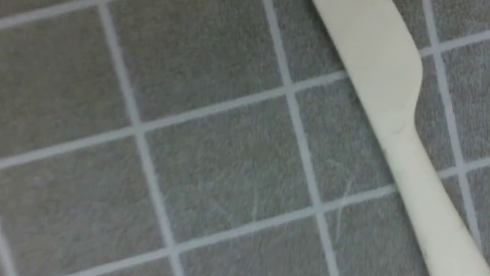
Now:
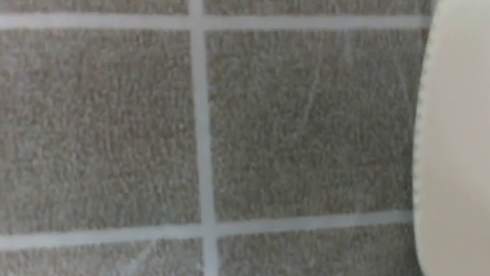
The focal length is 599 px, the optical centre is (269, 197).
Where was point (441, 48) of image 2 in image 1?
out of view
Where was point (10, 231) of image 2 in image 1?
out of view
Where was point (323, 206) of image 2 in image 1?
out of view
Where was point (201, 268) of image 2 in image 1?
out of view
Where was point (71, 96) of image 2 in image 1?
out of view
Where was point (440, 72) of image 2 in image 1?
out of view
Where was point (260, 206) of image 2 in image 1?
out of view
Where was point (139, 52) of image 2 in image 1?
out of view
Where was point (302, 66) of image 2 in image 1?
out of view
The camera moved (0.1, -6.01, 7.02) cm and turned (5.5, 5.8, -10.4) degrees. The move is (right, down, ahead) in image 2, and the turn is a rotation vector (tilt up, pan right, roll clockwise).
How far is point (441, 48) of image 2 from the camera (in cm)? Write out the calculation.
In image 1: out of view, so can't triangulate
Depth by eye ≈ 11.9 cm
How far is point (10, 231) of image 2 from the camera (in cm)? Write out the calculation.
In image 1: out of view, so can't triangulate
Depth by eye ≈ 10.9 cm
